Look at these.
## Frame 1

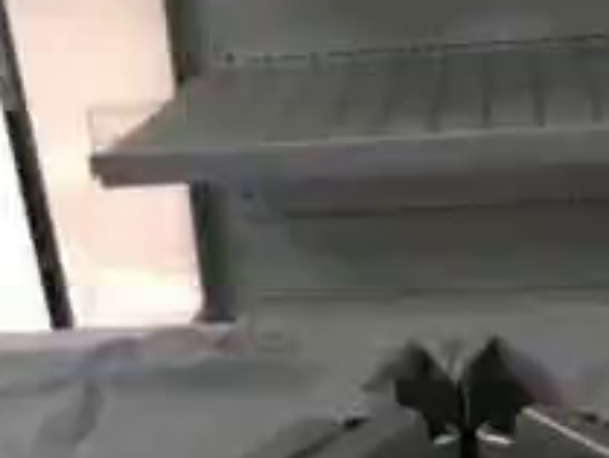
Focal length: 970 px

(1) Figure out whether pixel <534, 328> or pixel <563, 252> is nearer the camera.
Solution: pixel <534, 328>
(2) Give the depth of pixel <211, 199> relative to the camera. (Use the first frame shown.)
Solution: 4.7 ft
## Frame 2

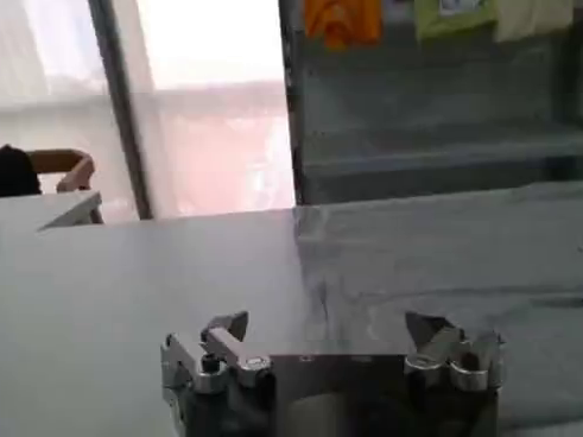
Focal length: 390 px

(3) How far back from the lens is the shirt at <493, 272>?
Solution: 1.1 ft
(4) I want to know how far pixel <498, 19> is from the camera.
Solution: 3.0 ft
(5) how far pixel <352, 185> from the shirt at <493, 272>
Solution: 3.6 ft
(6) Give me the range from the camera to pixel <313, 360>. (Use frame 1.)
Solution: 1.5 ft
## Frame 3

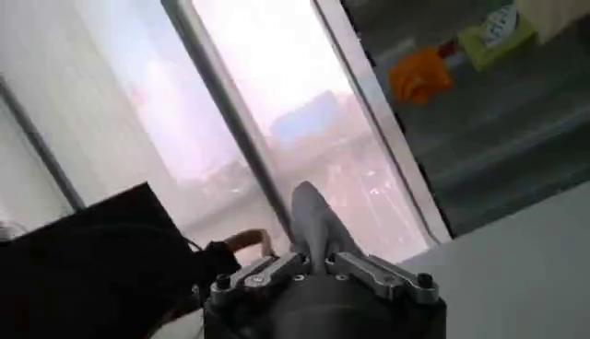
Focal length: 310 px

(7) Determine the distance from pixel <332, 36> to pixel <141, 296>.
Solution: 4.4 ft
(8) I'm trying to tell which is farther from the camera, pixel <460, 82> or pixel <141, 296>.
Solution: pixel <460, 82>
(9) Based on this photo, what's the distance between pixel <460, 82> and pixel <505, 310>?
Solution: 4.0 ft
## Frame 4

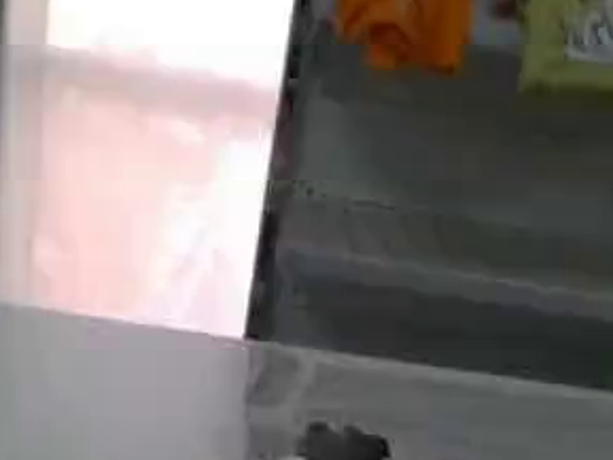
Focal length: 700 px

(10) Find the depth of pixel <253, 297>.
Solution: 4.7 ft
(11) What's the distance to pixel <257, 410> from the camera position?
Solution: 1.3 ft
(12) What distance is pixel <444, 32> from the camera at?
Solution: 3.2 ft
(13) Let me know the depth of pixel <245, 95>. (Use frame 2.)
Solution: 5.1 ft
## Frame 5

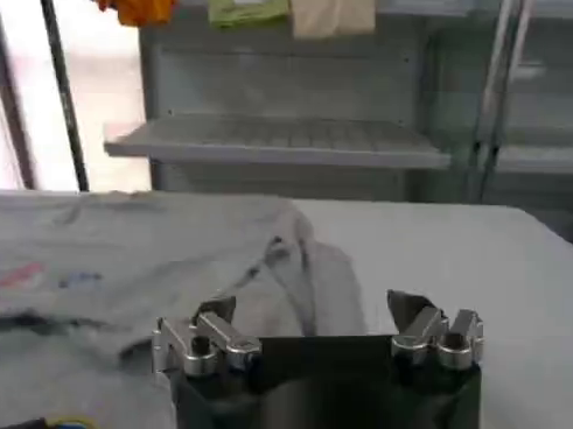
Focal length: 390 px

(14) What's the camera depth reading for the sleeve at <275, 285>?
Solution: 1.0 ft
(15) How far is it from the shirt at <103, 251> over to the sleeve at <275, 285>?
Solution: 0.6 ft
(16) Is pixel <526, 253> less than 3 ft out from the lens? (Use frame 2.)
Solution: yes
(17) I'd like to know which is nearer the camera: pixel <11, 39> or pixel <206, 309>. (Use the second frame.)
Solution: pixel <206, 309>
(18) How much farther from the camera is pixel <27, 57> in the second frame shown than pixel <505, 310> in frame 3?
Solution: 3.9 ft
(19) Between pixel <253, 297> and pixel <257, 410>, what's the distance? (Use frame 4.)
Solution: 3.3 ft
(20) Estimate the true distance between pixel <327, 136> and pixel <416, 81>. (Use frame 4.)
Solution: 0.7 ft
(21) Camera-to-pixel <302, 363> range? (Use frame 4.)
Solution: 1.6 ft
